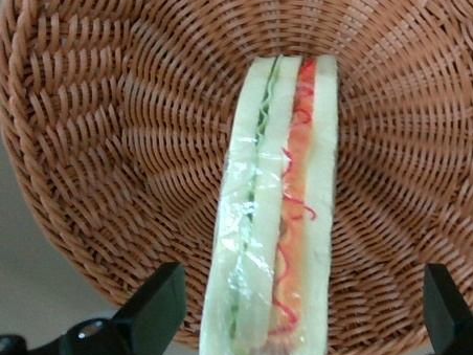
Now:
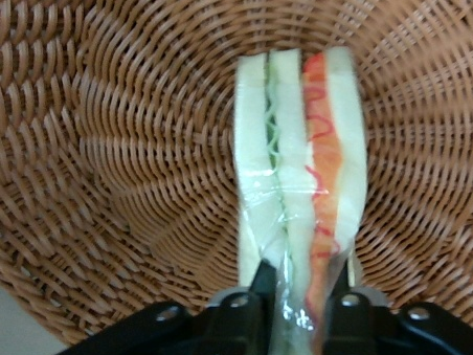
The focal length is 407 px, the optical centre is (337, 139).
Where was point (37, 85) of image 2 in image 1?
[91, 85]
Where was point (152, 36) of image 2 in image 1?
[186, 43]
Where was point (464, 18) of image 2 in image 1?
[442, 26]
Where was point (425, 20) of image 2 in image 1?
[410, 28]
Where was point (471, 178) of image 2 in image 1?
[453, 160]
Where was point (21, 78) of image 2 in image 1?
[80, 78]
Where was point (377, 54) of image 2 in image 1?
[371, 56]
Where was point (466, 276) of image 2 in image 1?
[450, 245]
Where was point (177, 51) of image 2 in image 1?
[207, 56]
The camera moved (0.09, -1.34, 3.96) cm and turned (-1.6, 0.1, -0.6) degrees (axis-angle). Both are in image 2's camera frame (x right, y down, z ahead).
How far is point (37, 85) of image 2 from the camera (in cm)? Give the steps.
Match in image 1: (91, 85)
Lens distortion: small
Without the rotation = (91, 85) rotated by (1.6, -0.1, 0.6) degrees = (90, 71)
Shift in x = 90 - 37 = 53 px
Pixels from centre = 90 - 337 = -247 px
Depth = (focal length * move right - pixels from centre * move ahead) / shift = (407 * 0.09 - (-247) * 3.96) / 53 = (36.63 - (-978.12)) / 53 = 1014.75 / 53 = 19.1 cm
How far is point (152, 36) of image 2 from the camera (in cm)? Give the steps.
Match in image 1: (186, 43)
Lens distortion: small
Without the rotation = (186, 43) rotated by (1.6, -0.1, 0.6) degrees = (185, 29)
Shift in x = 185 - 152 = 33 px
Pixels from centre = 185 - 337 = -152 px
Depth = (focal length * move right - pixels from centre * move ahead) / shift = (407 * 0.09 - (-152) * 3.96) / 33 = (36.63 - (-601.92)) / 33 = 638.55 / 33 = 19.3 cm
